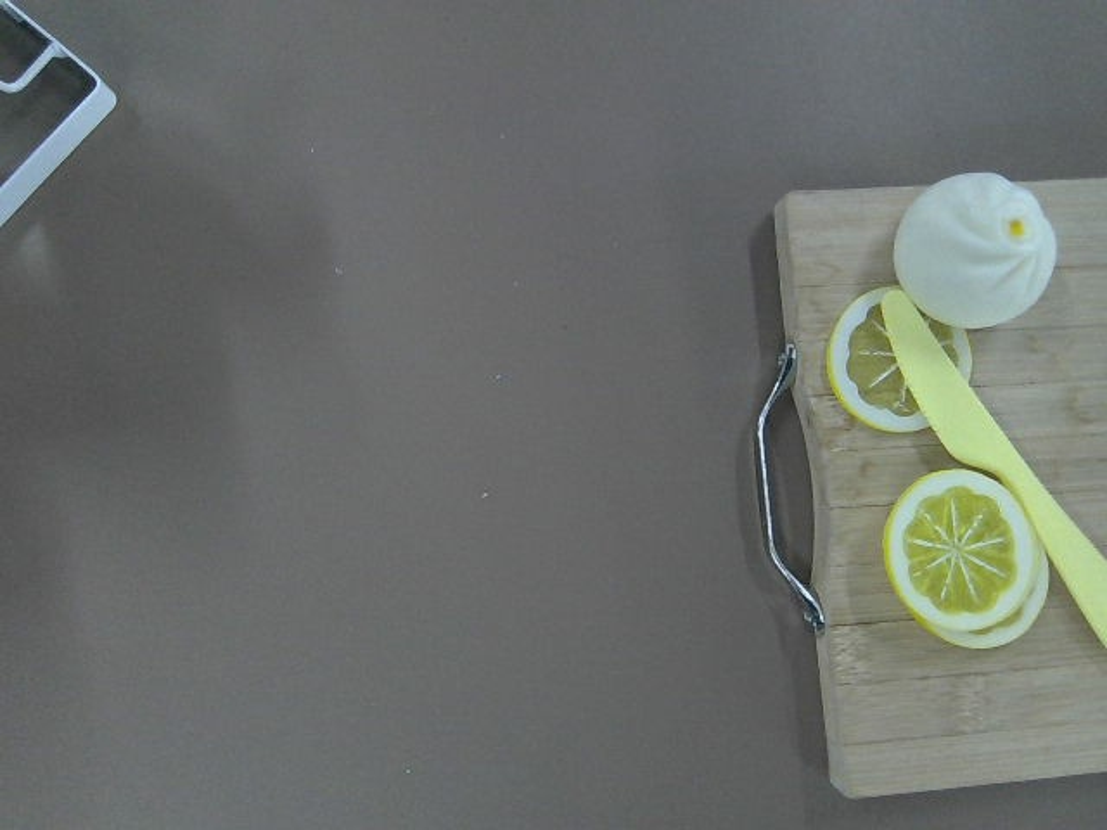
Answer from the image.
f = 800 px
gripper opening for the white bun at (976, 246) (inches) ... 2.3
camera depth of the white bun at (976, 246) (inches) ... 11.5
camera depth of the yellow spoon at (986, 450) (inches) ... 12.2
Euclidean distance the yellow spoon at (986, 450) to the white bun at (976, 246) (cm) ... 7.8
